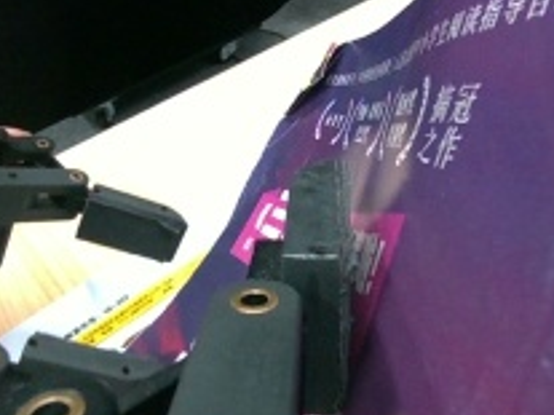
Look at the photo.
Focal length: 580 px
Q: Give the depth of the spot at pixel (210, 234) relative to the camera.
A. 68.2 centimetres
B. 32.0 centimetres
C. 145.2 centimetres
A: B
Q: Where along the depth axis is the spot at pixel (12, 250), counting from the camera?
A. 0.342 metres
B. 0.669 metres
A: A
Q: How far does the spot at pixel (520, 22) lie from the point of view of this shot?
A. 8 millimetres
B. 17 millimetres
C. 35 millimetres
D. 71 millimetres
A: D
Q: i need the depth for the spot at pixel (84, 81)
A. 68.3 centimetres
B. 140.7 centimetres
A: B
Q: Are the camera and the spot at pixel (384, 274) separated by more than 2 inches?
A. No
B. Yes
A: B
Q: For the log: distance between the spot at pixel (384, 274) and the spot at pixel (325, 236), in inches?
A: 0.4 inches.
